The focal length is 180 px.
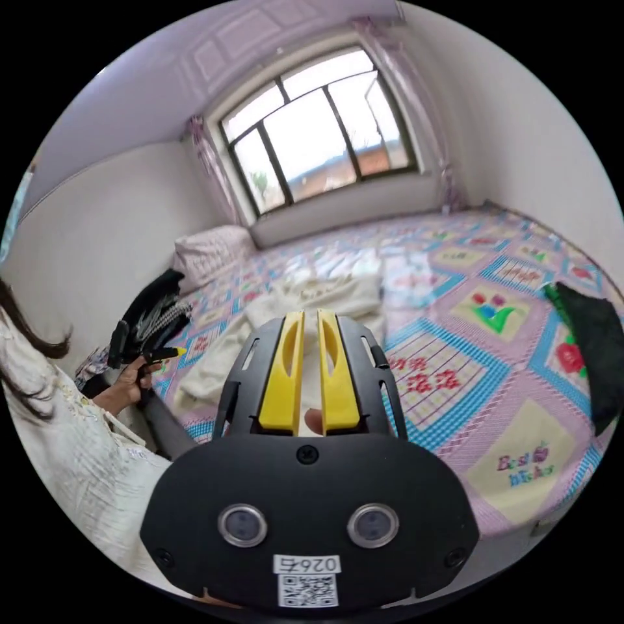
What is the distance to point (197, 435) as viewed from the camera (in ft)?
1.168

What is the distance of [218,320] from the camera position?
0.895 metres

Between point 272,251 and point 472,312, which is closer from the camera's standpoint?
point 472,312

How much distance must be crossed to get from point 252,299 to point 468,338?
92.9 cm

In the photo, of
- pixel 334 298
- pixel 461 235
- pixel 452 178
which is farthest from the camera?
pixel 452 178

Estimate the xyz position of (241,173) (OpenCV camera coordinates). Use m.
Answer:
(-0.996, -2.012, 2.015)

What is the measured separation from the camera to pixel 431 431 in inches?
9.18

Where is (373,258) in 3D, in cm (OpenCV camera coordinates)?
(31.1, -29.7, 88.2)

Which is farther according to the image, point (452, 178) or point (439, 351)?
point (452, 178)

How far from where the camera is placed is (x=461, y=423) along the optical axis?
0.217m

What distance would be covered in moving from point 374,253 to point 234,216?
7.047ft

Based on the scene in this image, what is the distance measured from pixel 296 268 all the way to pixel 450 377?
1.019 m

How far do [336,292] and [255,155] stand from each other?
254.8 cm

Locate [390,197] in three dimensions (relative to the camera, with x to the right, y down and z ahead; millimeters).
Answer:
(780, -1192, 1521)

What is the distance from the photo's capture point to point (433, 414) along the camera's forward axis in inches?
9.99

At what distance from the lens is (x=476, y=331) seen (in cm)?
33.5

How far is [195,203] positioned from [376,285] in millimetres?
2793

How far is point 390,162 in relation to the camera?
146.3cm

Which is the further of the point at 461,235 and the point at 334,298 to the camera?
the point at 461,235

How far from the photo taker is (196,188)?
1957 millimetres

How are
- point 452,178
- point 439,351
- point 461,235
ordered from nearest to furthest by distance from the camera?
point 439,351, point 461,235, point 452,178

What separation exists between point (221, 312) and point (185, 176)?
2.498m

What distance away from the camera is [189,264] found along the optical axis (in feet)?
5.666
